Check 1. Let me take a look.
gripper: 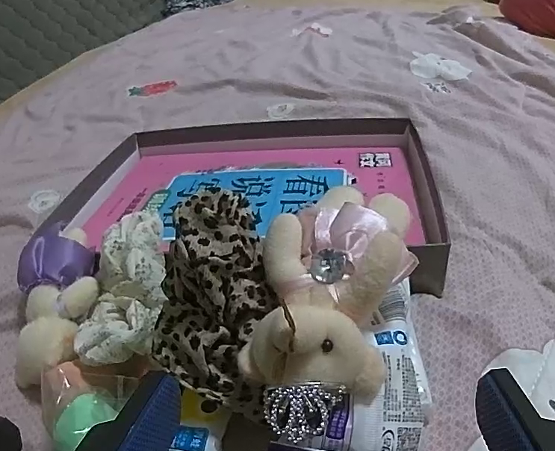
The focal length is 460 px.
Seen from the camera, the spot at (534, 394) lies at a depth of 203 millimetres.
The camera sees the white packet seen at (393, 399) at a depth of 183 millimetres.
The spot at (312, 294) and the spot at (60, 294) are 166 millimetres apart.
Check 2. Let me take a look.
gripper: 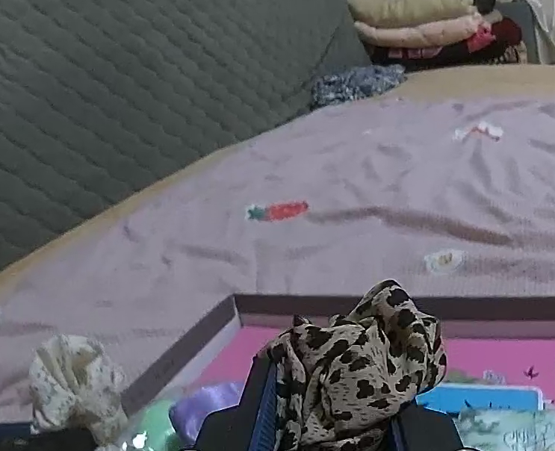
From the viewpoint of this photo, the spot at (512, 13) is 2070 millimetres away.
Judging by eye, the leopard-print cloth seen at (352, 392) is 96 millimetres from the camera.
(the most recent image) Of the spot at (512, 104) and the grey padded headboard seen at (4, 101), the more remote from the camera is the spot at (512, 104).
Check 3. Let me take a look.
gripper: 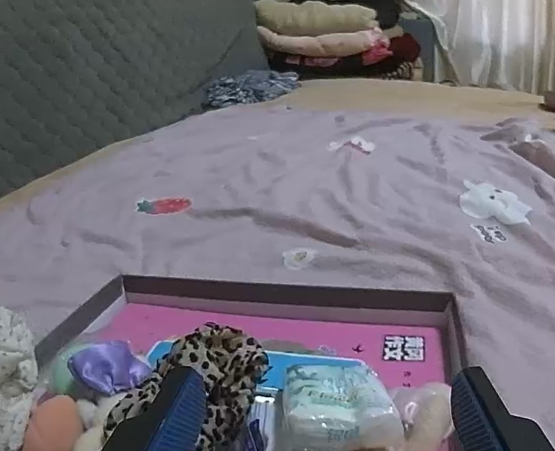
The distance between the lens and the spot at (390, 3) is 2366 millimetres.
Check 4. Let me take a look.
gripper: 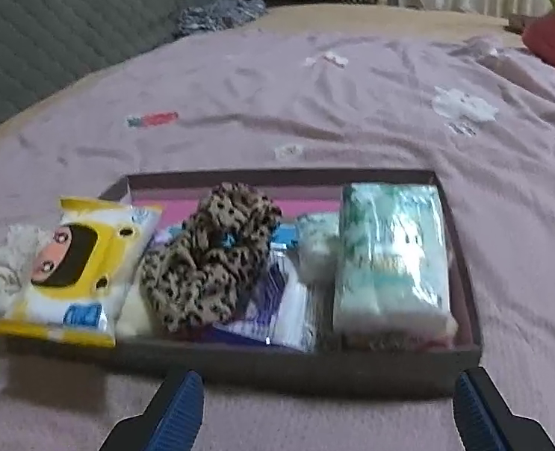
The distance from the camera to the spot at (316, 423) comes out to 216 millimetres.
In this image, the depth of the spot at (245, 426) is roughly 219 millimetres.
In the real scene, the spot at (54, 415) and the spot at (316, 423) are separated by 153 millimetres, point to point.
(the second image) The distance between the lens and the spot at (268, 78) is 1201 millimetres.
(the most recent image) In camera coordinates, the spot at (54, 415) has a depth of 232 millimetres.
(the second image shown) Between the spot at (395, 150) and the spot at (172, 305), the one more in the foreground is the spot at (172, 305).
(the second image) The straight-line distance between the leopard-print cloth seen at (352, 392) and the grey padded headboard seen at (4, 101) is 742 millimetres.
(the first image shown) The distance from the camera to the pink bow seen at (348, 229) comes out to 201 millimetres.
